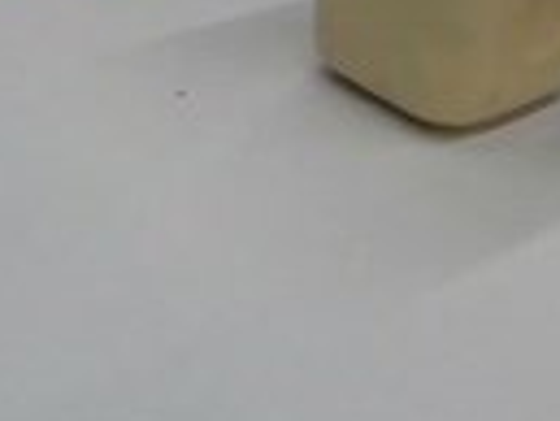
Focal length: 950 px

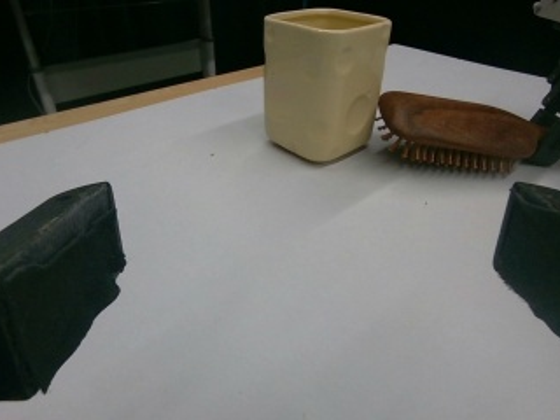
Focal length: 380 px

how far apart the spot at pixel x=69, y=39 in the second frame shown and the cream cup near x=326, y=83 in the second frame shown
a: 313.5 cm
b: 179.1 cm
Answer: b: 179.1 cm
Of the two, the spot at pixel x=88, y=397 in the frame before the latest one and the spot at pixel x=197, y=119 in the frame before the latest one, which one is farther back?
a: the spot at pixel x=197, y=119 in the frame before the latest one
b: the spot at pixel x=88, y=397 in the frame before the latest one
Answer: a: the spot at pixel x=197, y=119 in the frame before the latest one
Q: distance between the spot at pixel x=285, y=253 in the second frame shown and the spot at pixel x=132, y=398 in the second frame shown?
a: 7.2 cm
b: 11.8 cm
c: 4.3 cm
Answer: b: 11.8 cm
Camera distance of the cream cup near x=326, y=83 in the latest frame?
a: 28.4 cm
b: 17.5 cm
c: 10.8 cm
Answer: a: 28.4 cm
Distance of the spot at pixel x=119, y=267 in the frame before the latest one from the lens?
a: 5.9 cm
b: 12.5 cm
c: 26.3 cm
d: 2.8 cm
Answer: c: 26.3 cm
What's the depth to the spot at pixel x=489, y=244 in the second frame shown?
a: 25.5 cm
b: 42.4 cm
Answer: a: 25.5 cm
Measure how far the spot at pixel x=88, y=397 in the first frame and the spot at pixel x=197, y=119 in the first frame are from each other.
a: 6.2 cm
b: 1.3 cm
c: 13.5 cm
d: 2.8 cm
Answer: c: 13.5 cm
